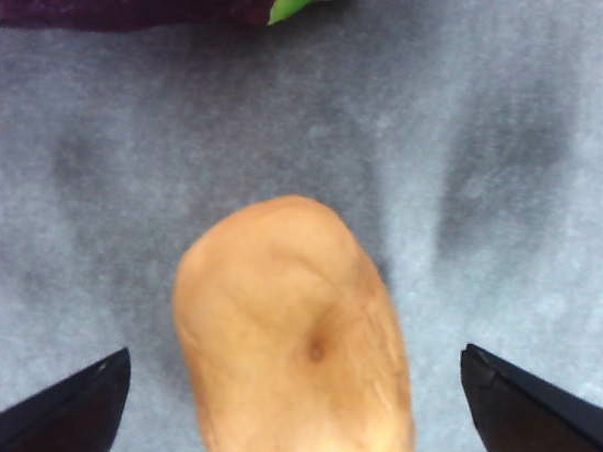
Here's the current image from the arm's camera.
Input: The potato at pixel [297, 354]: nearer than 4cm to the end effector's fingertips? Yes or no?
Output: yes
